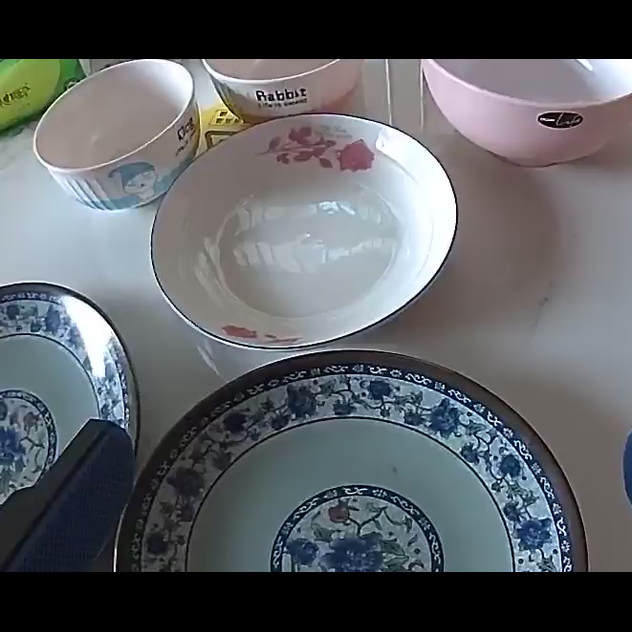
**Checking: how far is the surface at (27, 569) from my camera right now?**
7.9cm.

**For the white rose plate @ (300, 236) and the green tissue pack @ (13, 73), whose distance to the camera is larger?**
The green tissue pack.

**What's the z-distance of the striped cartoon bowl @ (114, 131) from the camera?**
39.9cm.

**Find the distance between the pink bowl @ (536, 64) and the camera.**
36.0cm.

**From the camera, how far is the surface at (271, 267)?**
34.0cm.

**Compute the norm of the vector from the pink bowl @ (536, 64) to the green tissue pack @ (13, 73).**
43.0cm.

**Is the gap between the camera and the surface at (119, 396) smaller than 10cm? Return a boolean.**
False

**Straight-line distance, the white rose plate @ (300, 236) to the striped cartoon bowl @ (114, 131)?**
17.1cm.

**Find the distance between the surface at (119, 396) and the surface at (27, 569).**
21.6cm.

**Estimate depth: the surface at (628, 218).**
32.3cm.

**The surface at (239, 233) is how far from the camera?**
35.5cm.

